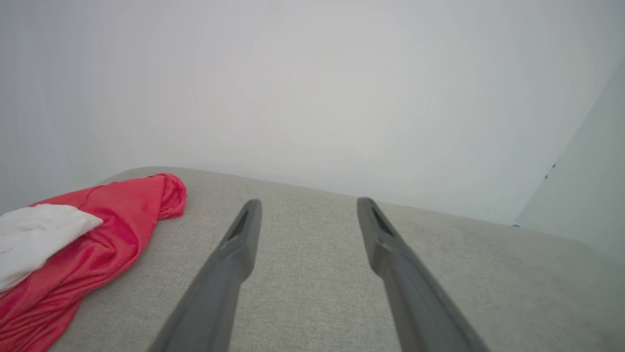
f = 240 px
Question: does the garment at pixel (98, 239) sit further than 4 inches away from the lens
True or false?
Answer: True.

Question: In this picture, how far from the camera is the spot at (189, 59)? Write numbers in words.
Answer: Twenty inches.

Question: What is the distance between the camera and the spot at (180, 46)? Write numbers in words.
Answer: Twenty inches.

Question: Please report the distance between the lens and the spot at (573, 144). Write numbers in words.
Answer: Twenty-seven inches.

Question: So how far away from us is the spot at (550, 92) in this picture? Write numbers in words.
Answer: Twenty-two inches.

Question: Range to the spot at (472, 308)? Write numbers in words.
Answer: Eleven inches.

